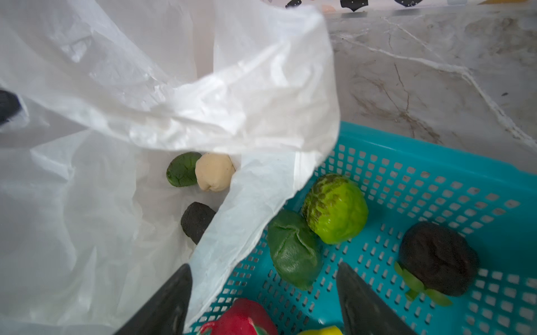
Aligning the TCP with the dark brownish fruit @ column 435, row 258 requires a shift to the right.
Compared with the jaws, the dark green fruit @ column 293, row 252 is off to the right.
You point straight at the teal perforated basket @ column 435, row 162 after moving 5.5 inches right and 0.8 inches up.
The remaining forward travel before the fingers are even with the dark green fruit @ column 293, row 252 is 3.2 inches.
Relative to the jaws, the side-to-side position of the bumpy light green fruit @ column 334, row 208 is 3.0 inches right.
